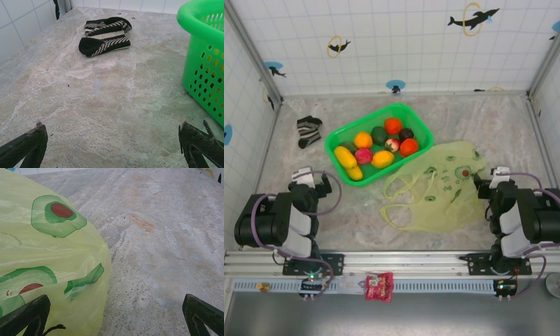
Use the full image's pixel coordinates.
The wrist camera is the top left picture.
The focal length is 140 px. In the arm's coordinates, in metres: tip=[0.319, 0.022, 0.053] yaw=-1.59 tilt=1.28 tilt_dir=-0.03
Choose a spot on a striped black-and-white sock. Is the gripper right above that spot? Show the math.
Striped black-and-white sock: pixel (105, 36)
Spot straight below the gripper: (112, 156)
Error right in the image ≈ -0.014 m
Error up in the image ≈ 0.214 m
Image right, in the arm's axes = (cos(yaw), sin(yaw)) = (cos(-1.59), sin(-1.59)) = (-0.019, -1.000)
Image up, in the arm's axes = (-sin(yaw), cos(yaw)) = (1.000, -0.019)
Move = error right · image right + error up · image up = -0.014 · (-0.019, -1.000) + 0.214 · (1.000, -0.019) = (0.214, 0.010) m
Target = tip + move = (0.319, 0.022) + (0.214, 0.010) = (0.533, 0.032) m
Distance to move = √(0.214² + 0.010²) = 0.214 m
Lined up (within 0.02 m)? 0.214 ≥ 0.02, so no
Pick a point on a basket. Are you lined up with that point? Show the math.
Basket: pixel (206, 52)
Spot straight below the gripper: (112, 156)
Error right in the image ≈ 0.094 m
Error up in the image ≈ 0.076 m
Image right, in the arm's axes = (cos(yaw), sin(yaw)) = (cos(-1.59), sin(-1.59)) = (-0.019, -1.000)
Image up, in the arm's axes = (-sin(yaw), cos(yaw)) = (1.000, -0.019)
Move = error right · image right + error up · image up = 0.094 · (-0.019, -1.000) + 0.076 · (1.000, -0.019) = (0.074, -0.095) m
Target = tip + move = (0.319, 0.022) + (0.074, -0.095) = (0.393, -0.073) m
Distance to move = √(0.074² + (-0.095)²) = 0.120 m
Lined up (within 0.02 m)? 0.120 ≥ 0.02, so no
